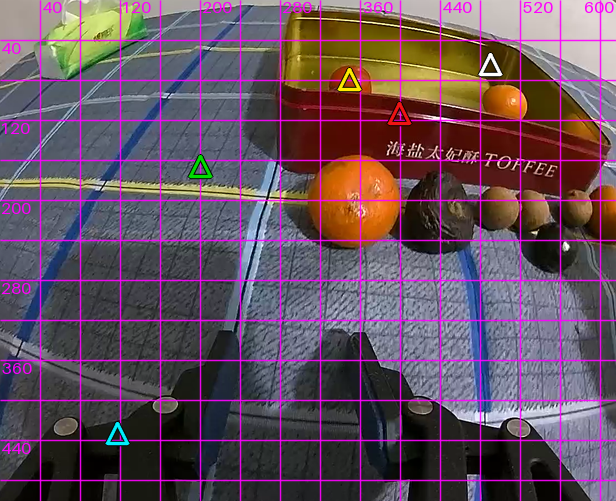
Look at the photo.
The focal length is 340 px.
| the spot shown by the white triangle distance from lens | 27.9 cm |
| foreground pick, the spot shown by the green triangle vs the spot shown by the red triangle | The spot shown by the red triangle |
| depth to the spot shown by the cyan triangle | 6.6 cm |
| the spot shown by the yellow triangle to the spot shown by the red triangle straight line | 7.9 cm |
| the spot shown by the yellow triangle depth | 21.5 cm |
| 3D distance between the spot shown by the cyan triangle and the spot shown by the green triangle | 15.7 cm |
